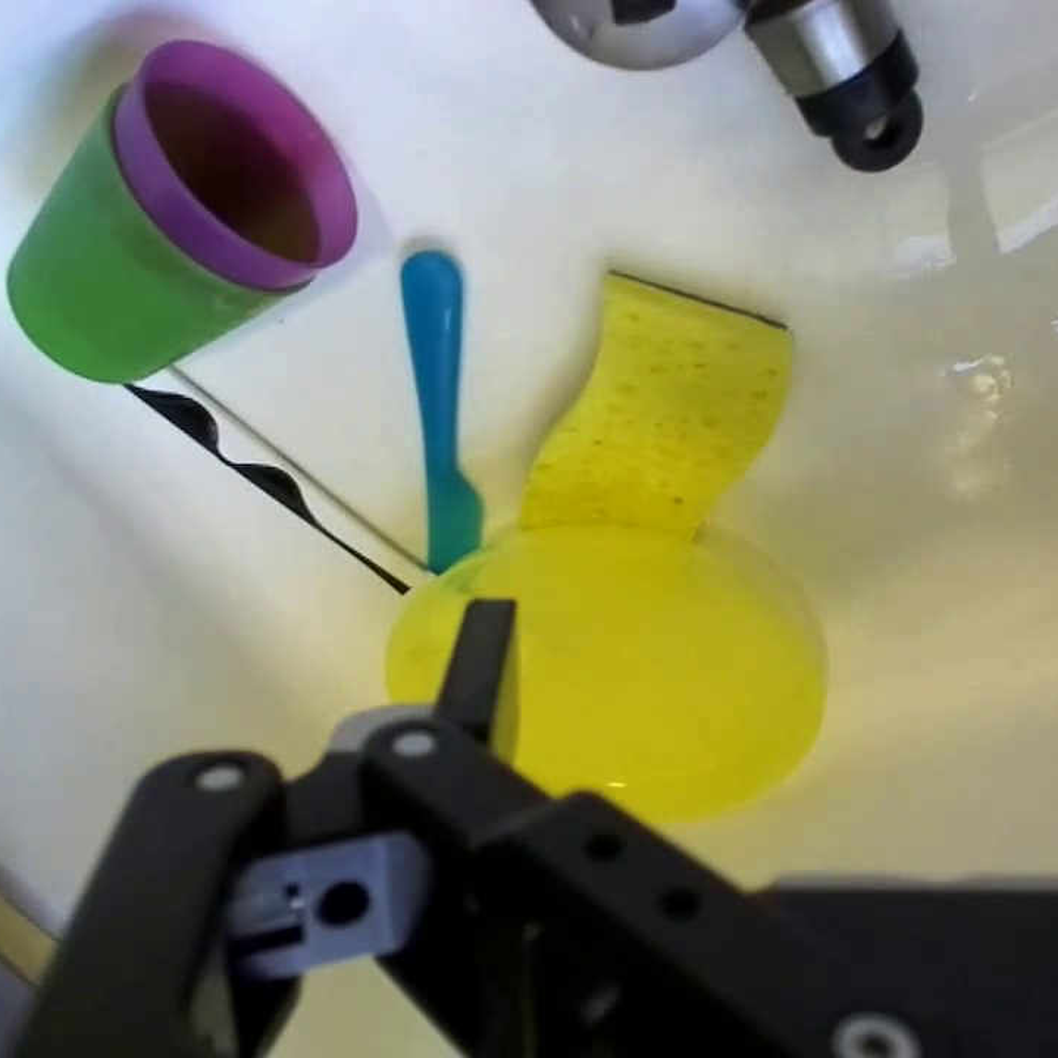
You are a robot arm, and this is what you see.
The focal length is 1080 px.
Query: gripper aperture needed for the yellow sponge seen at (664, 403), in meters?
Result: 0.069 m
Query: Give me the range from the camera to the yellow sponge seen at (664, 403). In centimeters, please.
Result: Its depth is about 38.7 cm.
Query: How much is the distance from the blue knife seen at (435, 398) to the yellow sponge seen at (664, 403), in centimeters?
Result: Just about 9.1 cm.
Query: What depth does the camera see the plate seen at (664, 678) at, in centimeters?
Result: 46.6 cm from the camera.
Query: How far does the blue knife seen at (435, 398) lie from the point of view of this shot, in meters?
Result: Around 0.415 m.
